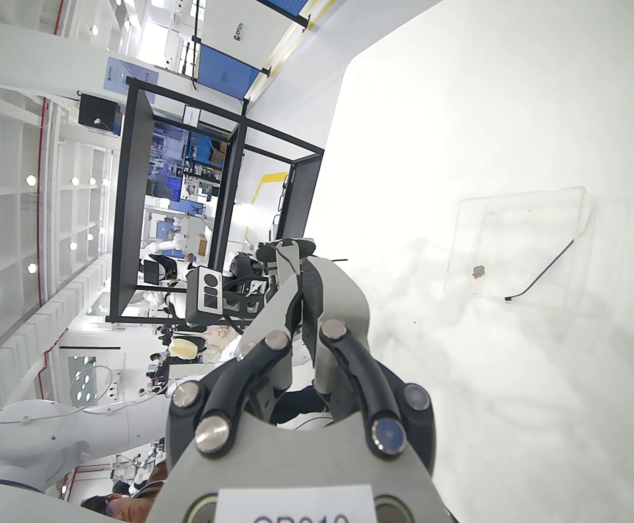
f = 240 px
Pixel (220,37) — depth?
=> Somewhere near 304.6 cm.
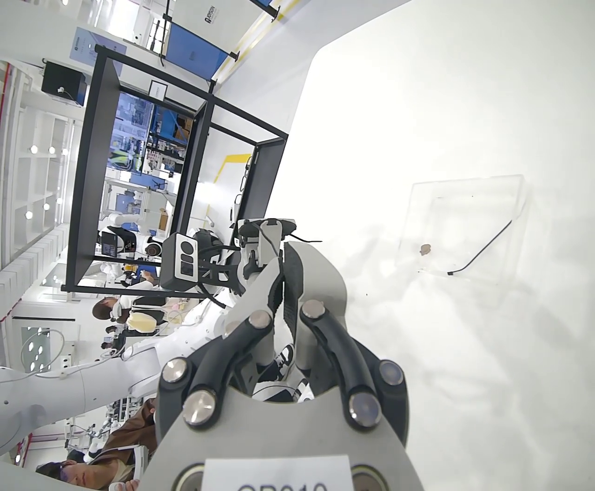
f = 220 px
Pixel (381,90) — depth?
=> Somewhere near 35.7 cm.
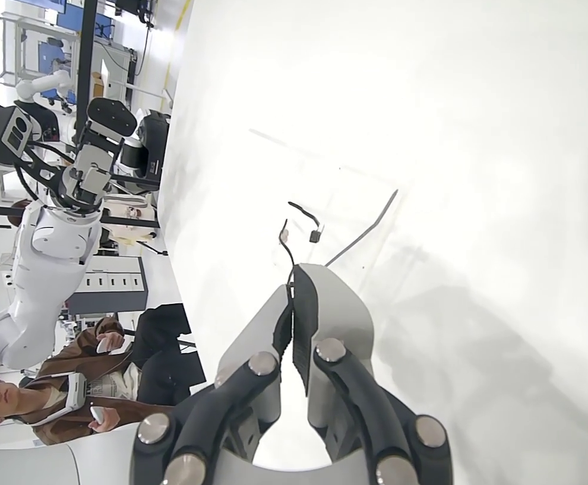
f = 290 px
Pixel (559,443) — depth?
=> Somewhere near 8.7 cm.
